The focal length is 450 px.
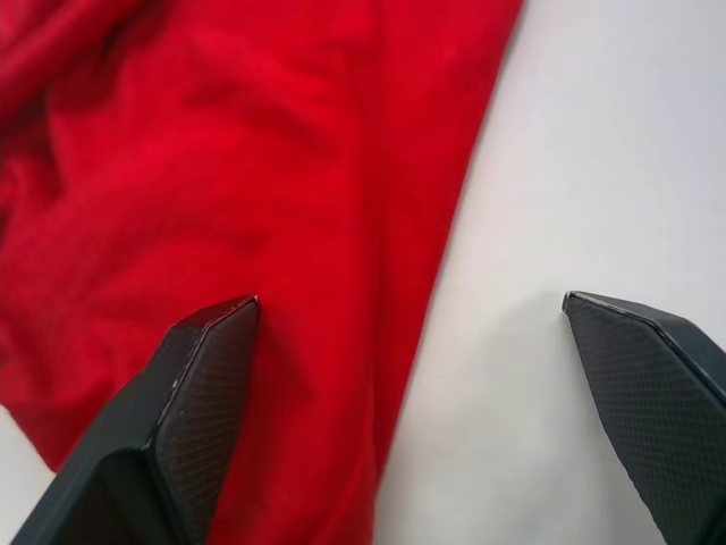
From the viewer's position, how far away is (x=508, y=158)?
114mm

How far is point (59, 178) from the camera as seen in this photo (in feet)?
0.409

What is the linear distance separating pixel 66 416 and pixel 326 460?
2.50 inches

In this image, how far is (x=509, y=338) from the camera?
0.104 m

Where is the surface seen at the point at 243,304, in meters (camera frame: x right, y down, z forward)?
(-0.024, 0.007, 0.089)

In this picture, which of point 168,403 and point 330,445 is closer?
point 168,403

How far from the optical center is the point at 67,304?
0.110m

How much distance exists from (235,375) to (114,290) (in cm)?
4.8

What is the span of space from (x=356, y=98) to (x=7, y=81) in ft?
0.342

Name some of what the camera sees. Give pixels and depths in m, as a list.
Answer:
- cloth [306,341]: 0.096 m

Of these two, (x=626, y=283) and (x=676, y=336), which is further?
(x=626, y=283)

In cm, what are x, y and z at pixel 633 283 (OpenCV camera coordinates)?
(6.2, 0.3, 10.1)

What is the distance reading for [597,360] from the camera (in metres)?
0.088

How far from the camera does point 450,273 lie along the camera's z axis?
0.108 metres

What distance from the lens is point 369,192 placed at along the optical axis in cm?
10.5

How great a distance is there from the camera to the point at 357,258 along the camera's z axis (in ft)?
0.326

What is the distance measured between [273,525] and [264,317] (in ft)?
0.136
